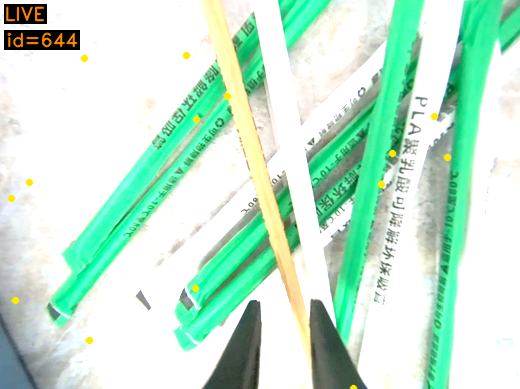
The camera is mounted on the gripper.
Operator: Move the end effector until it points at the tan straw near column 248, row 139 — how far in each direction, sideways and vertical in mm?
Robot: left by 19 millimetres and up by 57 millimetres
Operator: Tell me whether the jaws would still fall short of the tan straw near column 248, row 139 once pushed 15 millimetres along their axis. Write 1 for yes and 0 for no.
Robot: 1
